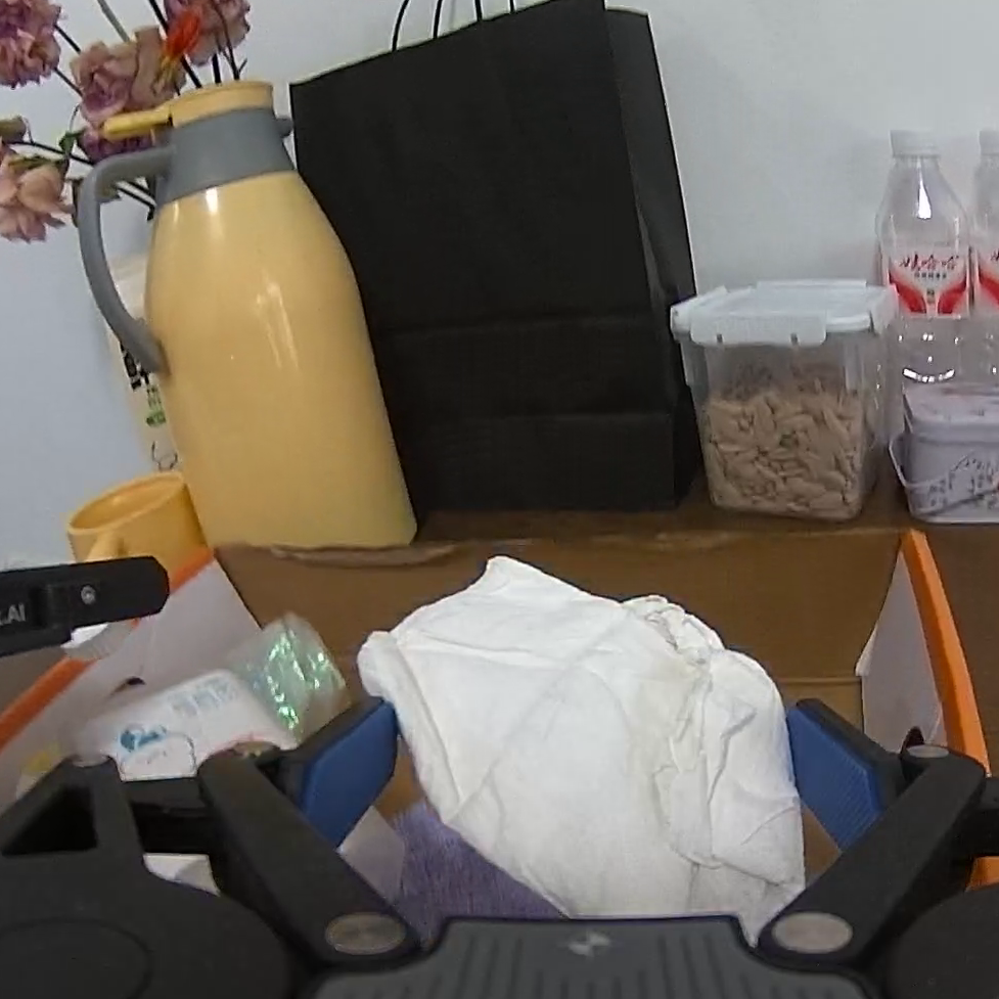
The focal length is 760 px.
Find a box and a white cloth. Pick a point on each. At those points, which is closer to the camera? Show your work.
Box: pixel (786, 362), depth ≈ 39.8 cm
White cloth: pixel (610, 755), depth ≈ 12.7 cm
Compare the depths: 12.7 < 39.8
Answer: white cloth
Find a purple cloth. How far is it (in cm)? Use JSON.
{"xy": [451, 879], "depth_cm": 19.0}
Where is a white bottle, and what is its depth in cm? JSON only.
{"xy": [923, 228], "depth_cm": 42.7}
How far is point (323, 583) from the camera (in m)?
0.340
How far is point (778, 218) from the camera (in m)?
0.489
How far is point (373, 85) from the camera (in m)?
0.432
